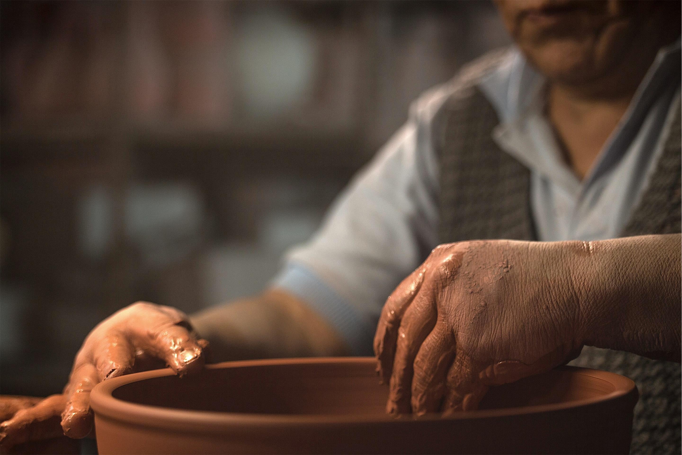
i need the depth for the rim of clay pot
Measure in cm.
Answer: The camera sees the rim of clay pot at a depth of 52.0 centimeters.
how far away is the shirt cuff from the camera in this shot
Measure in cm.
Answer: The z-distance from the camera to the shirt cuff is 104.9 centimeters.
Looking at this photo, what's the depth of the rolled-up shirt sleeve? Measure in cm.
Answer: The distance between the camera and the rolled-up shirt sleeve comes out to 108.7 centimeters.
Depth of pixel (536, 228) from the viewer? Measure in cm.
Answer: In camera coordinates, pixel (536, 228) has a depth of 97.7 centimeters.
